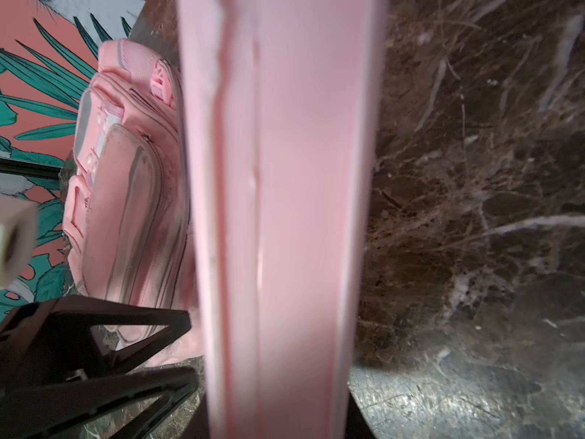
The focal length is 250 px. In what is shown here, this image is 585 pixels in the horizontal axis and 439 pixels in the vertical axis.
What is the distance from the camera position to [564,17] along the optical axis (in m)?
0.137

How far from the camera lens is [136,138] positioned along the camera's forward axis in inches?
10.07

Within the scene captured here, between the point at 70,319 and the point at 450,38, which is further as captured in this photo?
the point at 450,38

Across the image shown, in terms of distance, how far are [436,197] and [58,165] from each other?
1.014m

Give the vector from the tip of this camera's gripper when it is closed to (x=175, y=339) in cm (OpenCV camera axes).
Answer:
(-7.8, 2.9, 8.0)

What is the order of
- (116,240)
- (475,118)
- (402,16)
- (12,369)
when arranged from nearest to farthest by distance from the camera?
(12,369)
(475,118)
(402,16)
(116,240)

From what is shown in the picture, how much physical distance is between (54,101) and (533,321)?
33.81 inches

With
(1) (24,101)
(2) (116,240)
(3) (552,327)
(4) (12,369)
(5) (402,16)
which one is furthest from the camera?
(1) (24,101)

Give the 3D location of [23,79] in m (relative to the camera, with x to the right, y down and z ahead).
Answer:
(-0.568, -0.278, 0.487)

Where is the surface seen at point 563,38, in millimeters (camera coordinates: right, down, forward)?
(134, -84, 136)

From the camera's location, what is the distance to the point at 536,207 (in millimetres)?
137

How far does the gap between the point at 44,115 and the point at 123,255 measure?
0.600 metres

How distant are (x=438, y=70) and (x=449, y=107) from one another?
2.4 centimetres

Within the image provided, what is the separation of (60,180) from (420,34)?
3.143 feet

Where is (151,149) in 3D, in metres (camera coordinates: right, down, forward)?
(-0.148, -0.068, 0.248)

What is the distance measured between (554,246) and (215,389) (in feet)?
0.553

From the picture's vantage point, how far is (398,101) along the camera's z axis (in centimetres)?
17.7

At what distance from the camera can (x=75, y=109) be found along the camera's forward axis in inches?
22.98

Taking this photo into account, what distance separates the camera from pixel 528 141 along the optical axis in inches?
5.52

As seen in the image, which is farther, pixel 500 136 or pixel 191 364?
pixel 191 364

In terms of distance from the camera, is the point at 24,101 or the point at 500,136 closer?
the point at 500,136

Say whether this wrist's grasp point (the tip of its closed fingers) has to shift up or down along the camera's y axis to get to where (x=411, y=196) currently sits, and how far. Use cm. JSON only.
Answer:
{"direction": "up", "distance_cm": 6.7}

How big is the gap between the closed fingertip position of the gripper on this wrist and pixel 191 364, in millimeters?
247

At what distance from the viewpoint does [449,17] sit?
0.163 meters

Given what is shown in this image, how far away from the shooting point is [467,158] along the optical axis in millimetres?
154

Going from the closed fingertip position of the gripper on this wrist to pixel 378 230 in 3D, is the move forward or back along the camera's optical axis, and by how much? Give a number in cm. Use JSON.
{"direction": "forward", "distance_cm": 8.7}

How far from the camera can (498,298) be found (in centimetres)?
14.2
